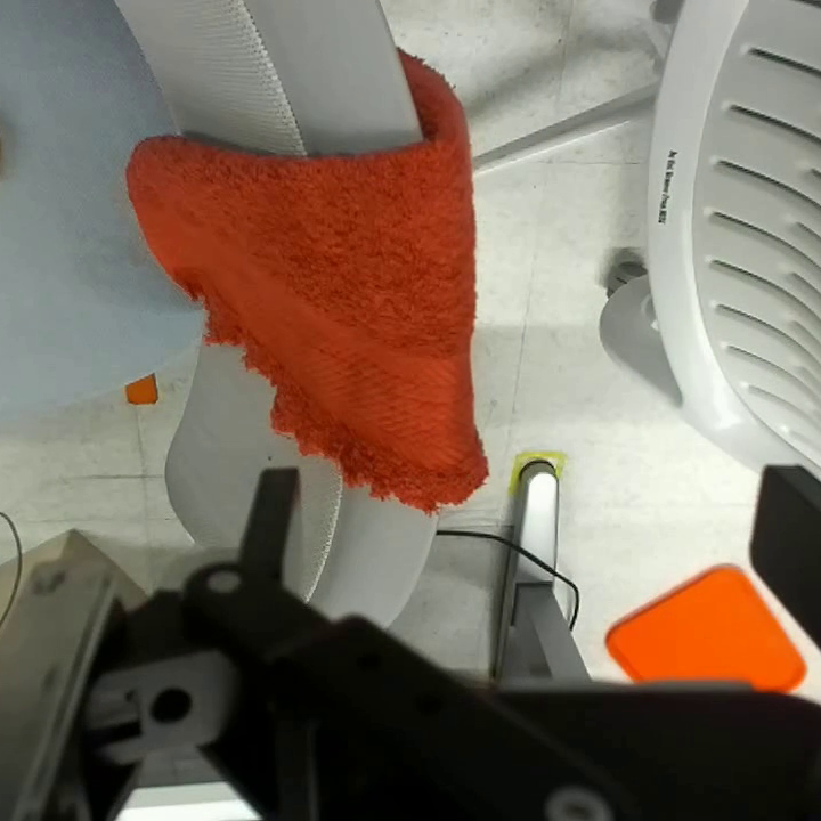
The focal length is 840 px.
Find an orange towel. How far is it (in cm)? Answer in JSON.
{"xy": [316, 243], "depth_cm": 30.0}
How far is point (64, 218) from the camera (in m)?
0.712
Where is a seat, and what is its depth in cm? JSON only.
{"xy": [279, 75], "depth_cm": 28.7}
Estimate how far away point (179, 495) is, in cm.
58.5
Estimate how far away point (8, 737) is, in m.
0.081
